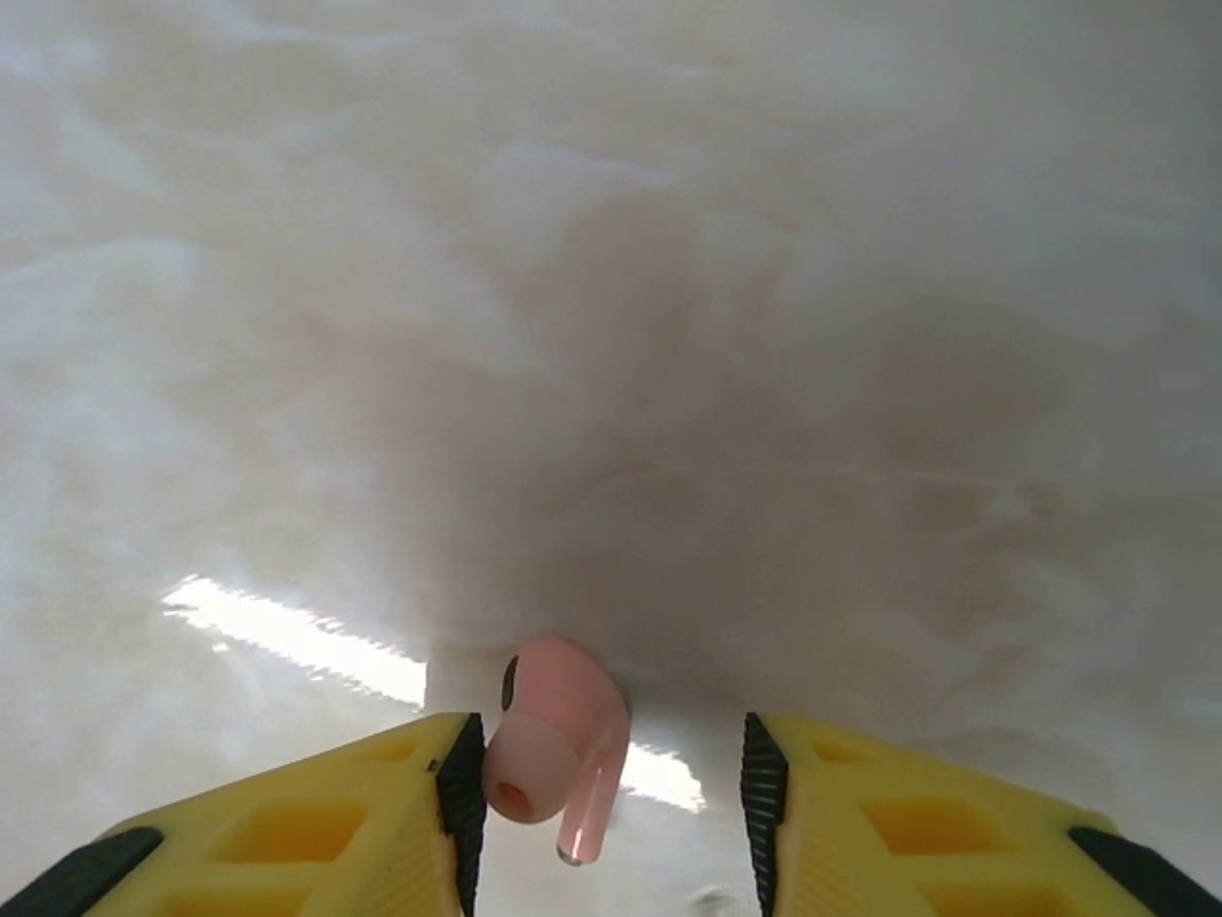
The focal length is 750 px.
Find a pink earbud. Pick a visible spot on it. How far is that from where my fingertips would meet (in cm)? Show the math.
Where the fingertips would meet: at (616, 750), depth ≈ 9.3 cm
Pink earbud: at (556, 734), depth ≈ 9.3 cm
Ahead = object depth − fingertip depth = 9.3 − 9.3 = 0.0 cm
Right of the fingertips ≈ -0.7 cm
Down from the fingertips ≈ -0.2 cm
Straight-line distance = √(ahead² + right² + down²) = √(0.0² + (-0.7)² + (-0.2)²) = 0.7 cm
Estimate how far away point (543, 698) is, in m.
0.096
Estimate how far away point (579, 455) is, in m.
0.098
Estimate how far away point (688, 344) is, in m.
0.094
